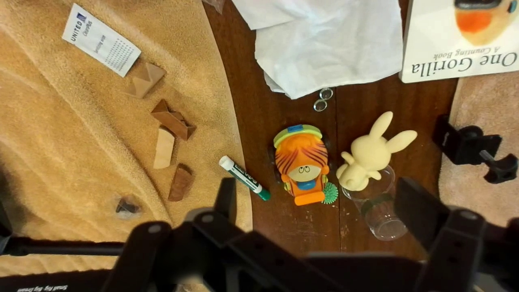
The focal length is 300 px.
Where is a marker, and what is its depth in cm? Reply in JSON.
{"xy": [244, 177], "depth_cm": 48.8}
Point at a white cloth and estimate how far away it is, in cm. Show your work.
Pixel: (329, 48)
Opposite edges: (255, 49), (402, 49)
Size in pixels = 402 - 255 = 147 px
Actual size ≈ 18.4 cm
Depth = focal length * actual size / size in pixels = 300 * 18.4 / 147 = 37.6 cm
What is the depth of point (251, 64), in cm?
39.3
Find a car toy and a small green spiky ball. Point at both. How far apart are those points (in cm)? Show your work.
Car toy: at (301, 158), depth ≈ 42.1 cm
Small green spiky ball: at (331, 193), depth ≈ 50.2 cm
Gap across the image ≈ 8.6 cm
Depth gap = 50.2 - 42.1 = 8.1 cm
Total distance = sqrt(gap across the image^2 + depth gap^2) = sqrt(8.6^2 + 8.1^2) = 11.8 cm
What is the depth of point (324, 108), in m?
0.434
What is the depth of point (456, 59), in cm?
38.8
